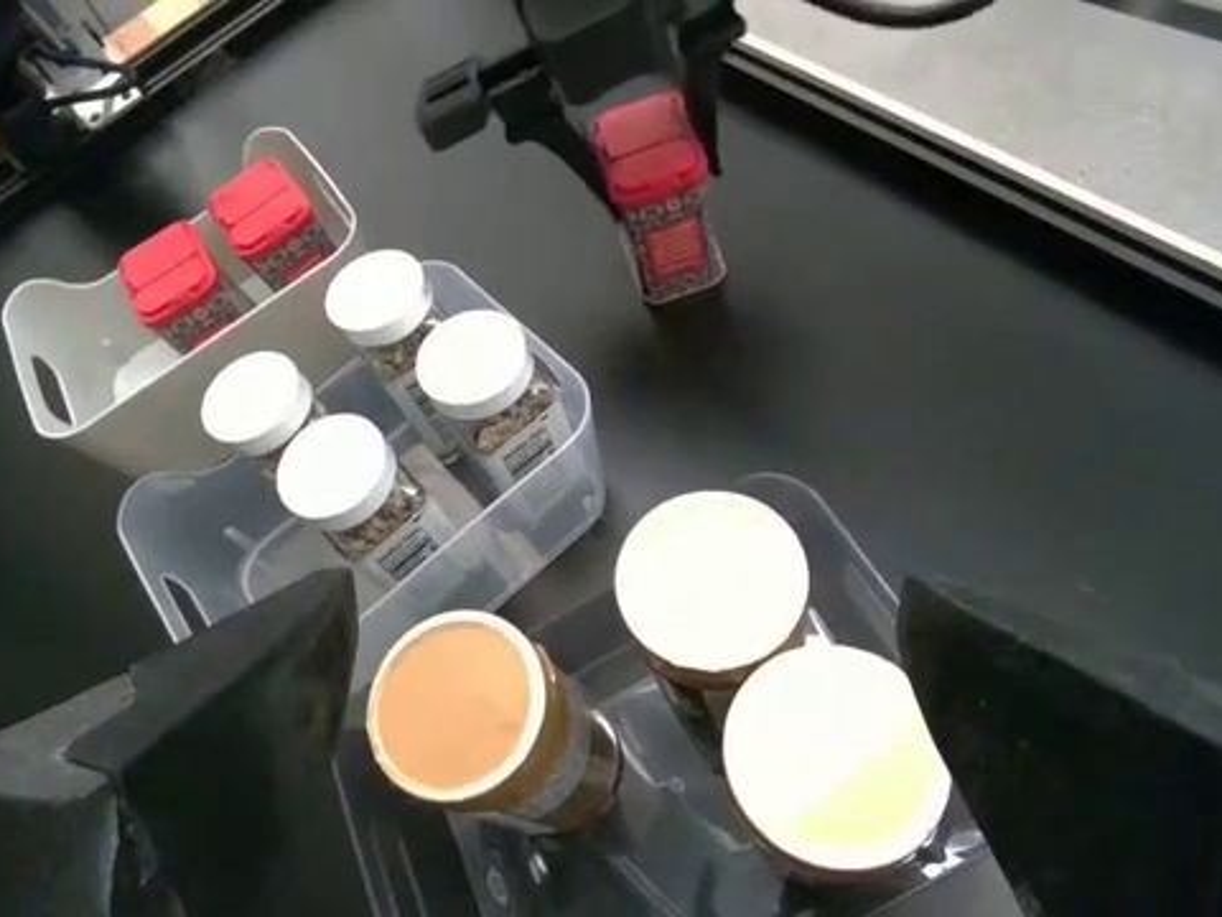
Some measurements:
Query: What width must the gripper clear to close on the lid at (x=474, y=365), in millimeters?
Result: ~43 mm
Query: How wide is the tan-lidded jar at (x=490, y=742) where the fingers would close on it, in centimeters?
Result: ~5.2 cm
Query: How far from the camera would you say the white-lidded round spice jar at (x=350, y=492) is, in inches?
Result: ~12.1 in
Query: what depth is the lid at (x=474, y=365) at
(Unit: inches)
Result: ~12.5 in
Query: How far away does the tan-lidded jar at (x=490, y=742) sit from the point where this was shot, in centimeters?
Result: ~24.0 cm
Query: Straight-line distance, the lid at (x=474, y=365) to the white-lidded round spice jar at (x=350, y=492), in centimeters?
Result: ~6.8 cm
